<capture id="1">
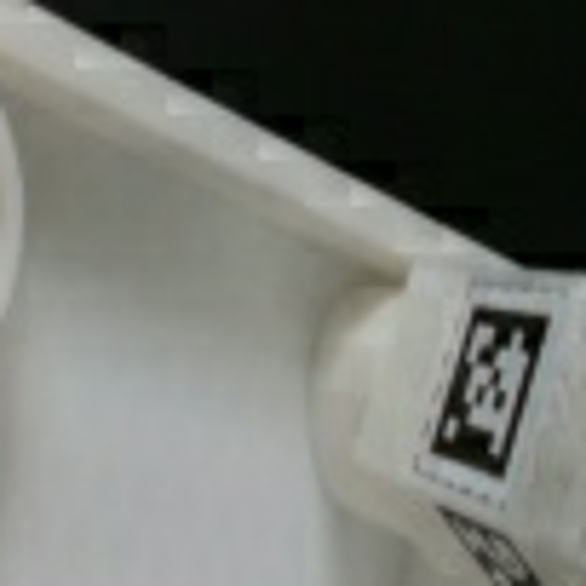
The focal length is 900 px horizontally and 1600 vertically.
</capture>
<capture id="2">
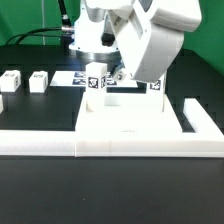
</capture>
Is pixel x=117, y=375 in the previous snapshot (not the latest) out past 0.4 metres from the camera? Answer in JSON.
{"value": false}
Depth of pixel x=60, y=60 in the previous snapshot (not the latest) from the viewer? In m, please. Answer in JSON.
{"value_m": 0.175}
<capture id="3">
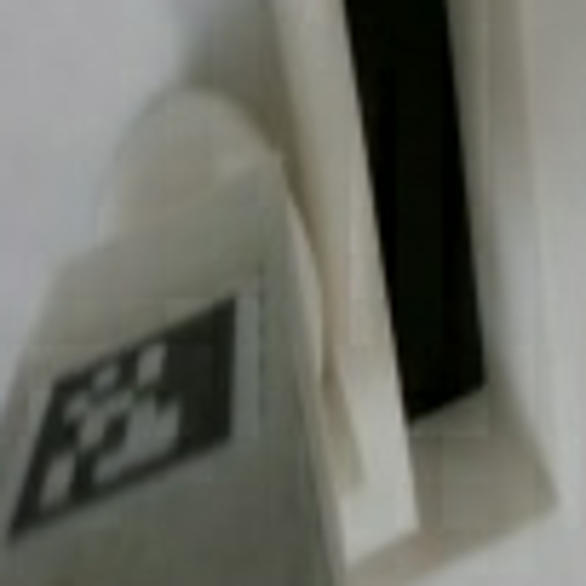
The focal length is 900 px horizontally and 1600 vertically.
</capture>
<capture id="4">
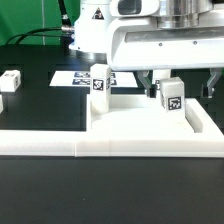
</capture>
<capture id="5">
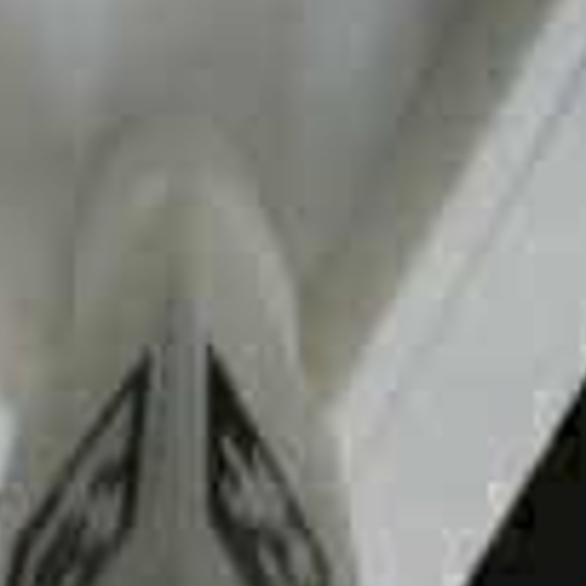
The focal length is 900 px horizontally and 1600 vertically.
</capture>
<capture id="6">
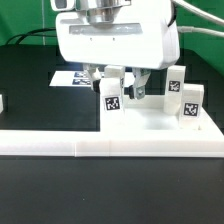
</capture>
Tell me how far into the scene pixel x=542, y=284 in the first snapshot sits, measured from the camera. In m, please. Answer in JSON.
{"value_m": 0.177}
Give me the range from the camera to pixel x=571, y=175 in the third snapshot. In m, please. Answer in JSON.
{"value_m": 0.133}
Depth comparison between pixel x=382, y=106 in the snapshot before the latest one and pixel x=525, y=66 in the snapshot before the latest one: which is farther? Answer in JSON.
{"value": "pixel x=382, y=106 in the snapshot before the latest one"}
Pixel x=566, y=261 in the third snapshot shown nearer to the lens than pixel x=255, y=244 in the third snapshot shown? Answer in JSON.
{"value": false}
